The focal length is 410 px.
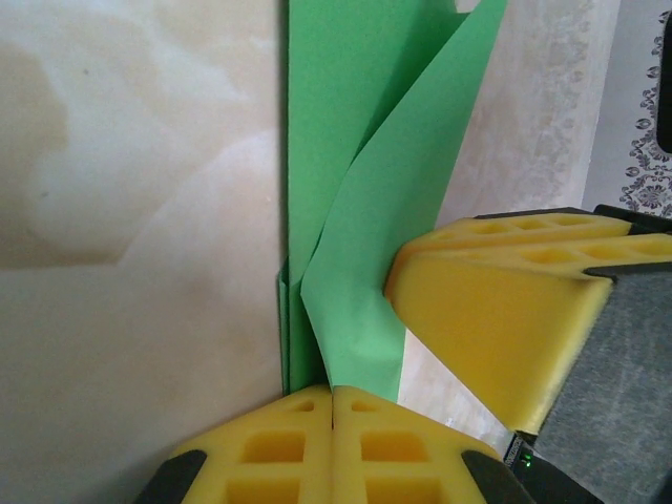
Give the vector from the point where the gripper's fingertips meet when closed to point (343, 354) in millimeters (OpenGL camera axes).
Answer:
(3, 11, -4)

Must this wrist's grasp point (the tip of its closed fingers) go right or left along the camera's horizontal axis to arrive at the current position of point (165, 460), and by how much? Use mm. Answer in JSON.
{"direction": "left", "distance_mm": 27}

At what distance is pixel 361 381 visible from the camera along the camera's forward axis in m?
0.106

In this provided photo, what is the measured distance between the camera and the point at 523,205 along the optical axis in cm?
23.9

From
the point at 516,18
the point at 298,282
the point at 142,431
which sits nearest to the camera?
the point at 142,431

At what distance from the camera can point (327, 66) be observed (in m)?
0.077

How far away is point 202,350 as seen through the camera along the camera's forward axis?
0.068 meters

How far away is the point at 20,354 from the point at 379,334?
7.8cm

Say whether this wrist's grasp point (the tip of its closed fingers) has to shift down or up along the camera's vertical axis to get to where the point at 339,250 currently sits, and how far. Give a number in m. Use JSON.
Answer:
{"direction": "up", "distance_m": 0.035}

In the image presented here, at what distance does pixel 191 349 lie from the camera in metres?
0.066

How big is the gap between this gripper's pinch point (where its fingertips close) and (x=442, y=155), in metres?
0.069

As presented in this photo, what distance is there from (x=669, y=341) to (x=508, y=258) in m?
0.031

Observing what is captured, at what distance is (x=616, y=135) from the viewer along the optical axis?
0.526 metres

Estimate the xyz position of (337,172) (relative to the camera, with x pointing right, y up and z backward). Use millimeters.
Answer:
(2, 17, -86)

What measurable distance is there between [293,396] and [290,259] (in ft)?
0.093

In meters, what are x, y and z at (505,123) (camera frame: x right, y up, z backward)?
(0.078, 0.058, -0.181)

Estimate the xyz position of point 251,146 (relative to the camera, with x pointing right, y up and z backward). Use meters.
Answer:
(-0.013, 0.018, -0.068)

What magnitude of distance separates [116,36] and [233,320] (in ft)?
0.148

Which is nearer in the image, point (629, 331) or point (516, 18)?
point (629, 331)

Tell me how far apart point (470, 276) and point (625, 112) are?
1.911 feet

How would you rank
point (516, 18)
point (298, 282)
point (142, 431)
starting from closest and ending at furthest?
1. point (142, 431)
2. point (298, 282)
3. point (516, 18)

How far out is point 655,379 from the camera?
7.7 cm

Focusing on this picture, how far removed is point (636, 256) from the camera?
3.31 inches

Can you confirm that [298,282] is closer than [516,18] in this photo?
Yes

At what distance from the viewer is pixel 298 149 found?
75 mm

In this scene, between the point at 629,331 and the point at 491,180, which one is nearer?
the point at 629,331

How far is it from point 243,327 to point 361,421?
1.07 inches
